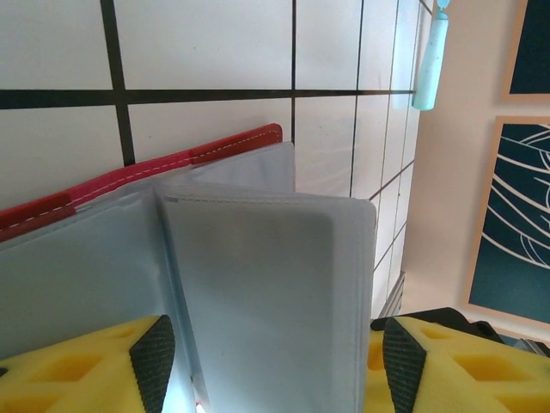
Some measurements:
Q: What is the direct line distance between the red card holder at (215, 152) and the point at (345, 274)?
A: 6.9 cm.
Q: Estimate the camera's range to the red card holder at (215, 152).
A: 12.7 cm.
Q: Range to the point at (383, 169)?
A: 36.3 cm.
